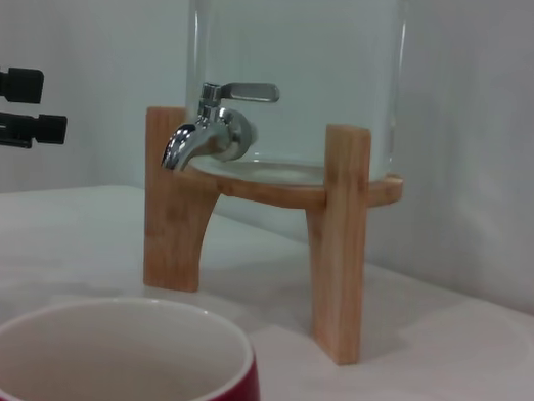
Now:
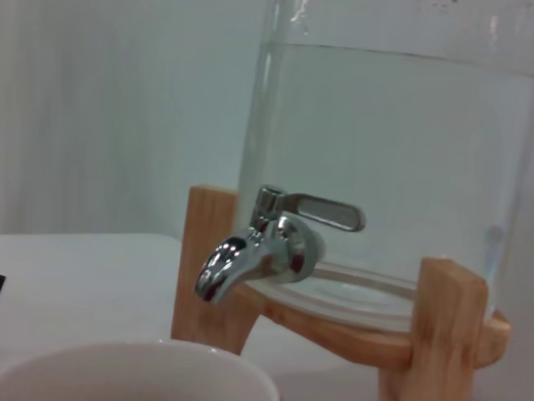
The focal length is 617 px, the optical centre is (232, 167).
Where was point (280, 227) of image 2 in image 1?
[221, 116]
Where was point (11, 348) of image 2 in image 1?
[8, 268]
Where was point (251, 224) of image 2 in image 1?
[198, 113]
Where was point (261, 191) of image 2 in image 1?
[203, 87]
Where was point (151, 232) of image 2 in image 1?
[114, 187]
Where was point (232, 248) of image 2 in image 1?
[184, 132]
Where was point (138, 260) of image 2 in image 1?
[106, 206]
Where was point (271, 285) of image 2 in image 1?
[219, 165]
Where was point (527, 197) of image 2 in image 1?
[420, 96]
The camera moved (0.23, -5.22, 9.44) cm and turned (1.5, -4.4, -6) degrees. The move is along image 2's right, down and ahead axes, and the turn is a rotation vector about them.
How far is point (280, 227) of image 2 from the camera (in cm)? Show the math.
Match in image 1: (221, 116)
Lens distortion: small
With the camera's turn undone = (221, 116) rotated by (-1.5, 4.4, 6) degrees = (273, 134)
Shift in y = 134 − 227 = -93 px
Pixels from centre = 134 − 167 = -33 px
Depth = (focal length × move down − pixels from centre × move ahead) ÷ shift = (617 × (-5.22) − (-33) × 9.44) ÷ (-93) = (-3220.74 − (-311.52)) ÷ (-93) = -2909.22 ÷ (-93) = 31.3 cm
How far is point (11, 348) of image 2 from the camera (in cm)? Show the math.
Match in image 1: (8, 268)
Lens distortion: small
With the camera's turn undone = (8, 268) rotated by (-1.5, 4.4, 6) degrees = (50, 261)
Shift in y = 261 − 348 = -87 px
Pixels from centre = 261 − 167 = 94 px
Depth = (focal length × move down − pixels from centre × move ahead) ÷ shift = (617 × (-5.22) − 94 × 9.44) ÷ (-87) = (-3220.74 − 887.36) ÷ (-87) = -4108.1 ÷ (-87) = 47.2 cm
